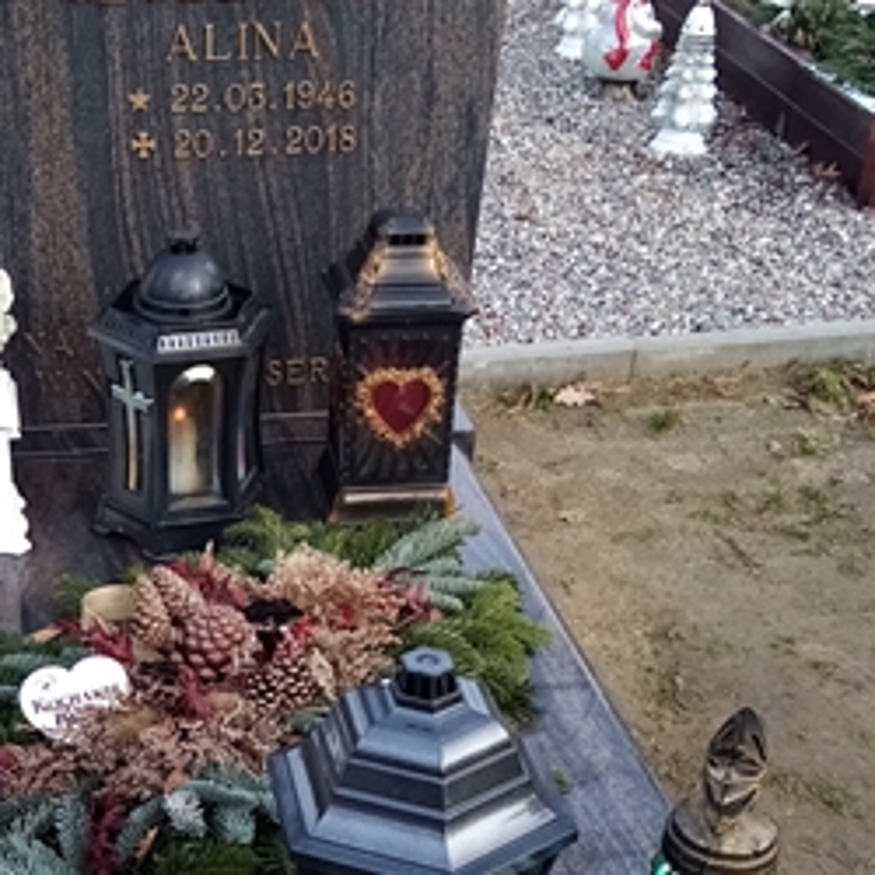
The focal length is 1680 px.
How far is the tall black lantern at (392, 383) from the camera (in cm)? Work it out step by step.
Edge pixels: (407, 213), (392, 513)
True size ≈ 34.7 cm
Size in pixels = sqrt((407 - 392)^2 + (513 - 213)^2) = 300 px
Depth = focal length * true size / size in pixels = 1680 * 34.7 / 300 = 194.3 cm
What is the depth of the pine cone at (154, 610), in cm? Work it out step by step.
Edge pixels: (156, 567), (156, 652)
True size ≈ 8.9 cm
Size in pixels = 652 - 567 = 85 px
Depth = focal length * true size / size in pixels = 1680 * 8.9 / 85 = 175.9 cm
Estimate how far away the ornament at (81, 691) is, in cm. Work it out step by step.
Edge pixels: (24, 719), (120, 662)
True size ≈ 10.1 cm
Size in pixels = sqrt((120 - 24)^2 + (719 - 662)^2) = 112 px
Depth = focal length * true size / size in pixels = 1680 * 10.1 / 112 = 151.5 cm
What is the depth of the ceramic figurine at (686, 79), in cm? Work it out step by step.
Edge pixels: (701, 0), (677, 159)
True size ≈ 35.9 cm
Size in pixels = sqrt((701 - 677)^2 + (159 - 0)^2) = 161 px
Depth = focal length * true size / size in pixels = 1680 * 35.9 / 161 = 374.6 cm
